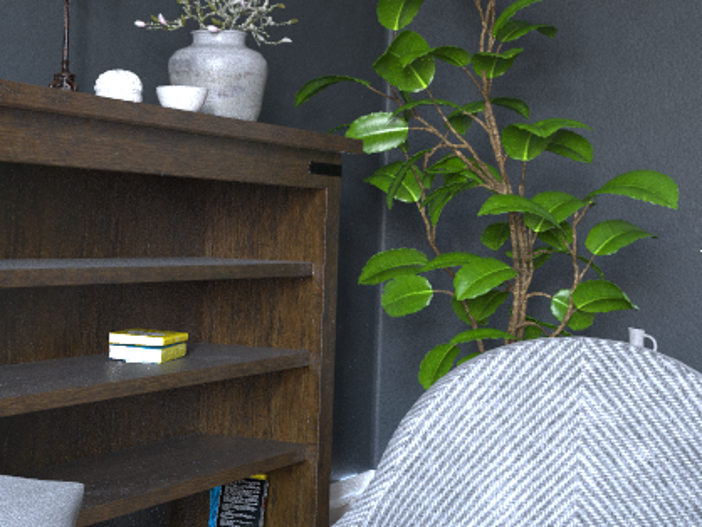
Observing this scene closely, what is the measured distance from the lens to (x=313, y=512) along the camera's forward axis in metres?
3.85

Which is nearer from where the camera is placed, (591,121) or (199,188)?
(199,188)

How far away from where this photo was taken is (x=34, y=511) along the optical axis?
1.86 meters

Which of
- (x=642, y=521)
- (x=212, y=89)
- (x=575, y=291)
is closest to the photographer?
(x=642, y=521)

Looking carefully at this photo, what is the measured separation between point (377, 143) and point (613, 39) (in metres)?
1.22

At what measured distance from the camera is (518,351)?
6.29 ft

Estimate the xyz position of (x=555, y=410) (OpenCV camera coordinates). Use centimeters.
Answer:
(25, 18, 190)

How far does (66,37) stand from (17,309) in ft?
1.99

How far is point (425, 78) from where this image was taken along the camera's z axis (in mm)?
4012

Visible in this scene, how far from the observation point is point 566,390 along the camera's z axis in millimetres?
1908

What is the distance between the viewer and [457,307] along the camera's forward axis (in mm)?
4401

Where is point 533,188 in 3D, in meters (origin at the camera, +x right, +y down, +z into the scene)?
(0.61, -0.25, 5.11)

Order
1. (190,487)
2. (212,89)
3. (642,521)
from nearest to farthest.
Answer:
(642,521) < (190,487) < (212,89)

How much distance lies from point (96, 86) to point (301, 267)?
0.80 m

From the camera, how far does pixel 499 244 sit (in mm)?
4295

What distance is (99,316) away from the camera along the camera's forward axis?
11.6 ft

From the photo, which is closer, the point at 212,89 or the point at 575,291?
the point at 212,89

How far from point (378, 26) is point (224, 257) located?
1.55 metres

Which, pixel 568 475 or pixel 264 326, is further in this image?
pixel 264 326

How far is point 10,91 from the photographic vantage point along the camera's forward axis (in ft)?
8.09

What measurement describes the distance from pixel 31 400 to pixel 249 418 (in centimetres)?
133

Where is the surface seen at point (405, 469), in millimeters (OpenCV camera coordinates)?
(64, 248, 1822)

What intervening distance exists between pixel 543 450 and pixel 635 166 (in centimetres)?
321
